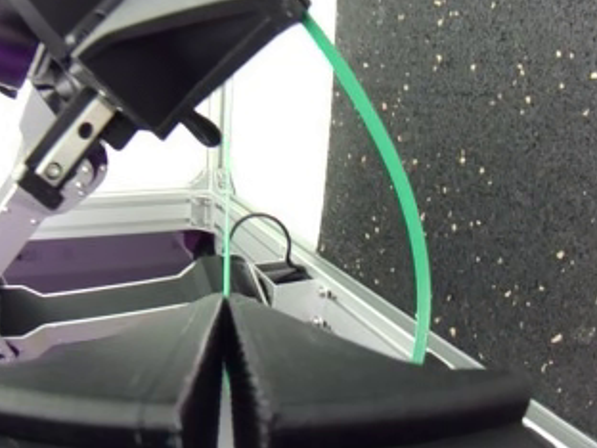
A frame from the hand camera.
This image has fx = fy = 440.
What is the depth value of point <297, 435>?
4.0 cm
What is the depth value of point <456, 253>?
35.7 cm
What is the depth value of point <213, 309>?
9.1 cm
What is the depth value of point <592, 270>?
24.5 cm
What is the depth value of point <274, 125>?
66.0 cm
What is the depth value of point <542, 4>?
24.8 cm
